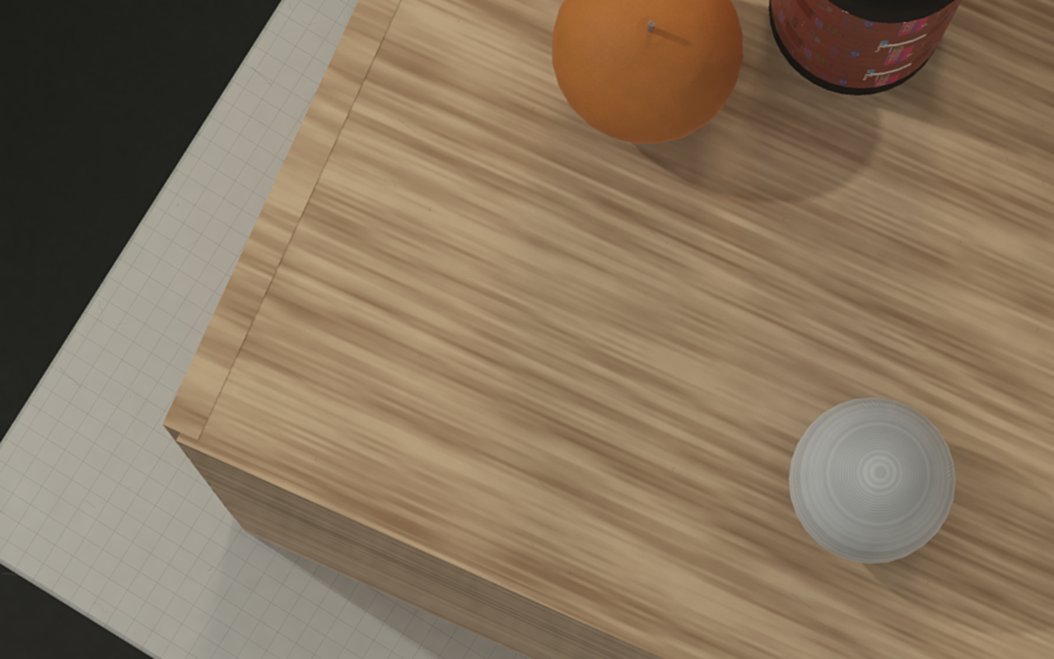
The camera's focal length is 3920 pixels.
- the ball seen at column 872, row 480 depth (from camera): 1.44 metres
- 3D dist the ball seen at column 872, row 480 to the spot at pixel column 342, row 570: 0.48 metres
- estimated 3D distance, the spot at pixel column 744, row 656 to the spot at pixel column 20, row 48: 1.21 metres
- Euclidean the spot at pixel column 860, row 66–the spot at pixel column 254, row 397: 0.26 metres
- Distance (the spot at pixel column 629, row 353, the spot at pixel column 763, row 143): 0.10 metres
- the spot at pixel column 744, row 656 camera depth: 1.49 metres
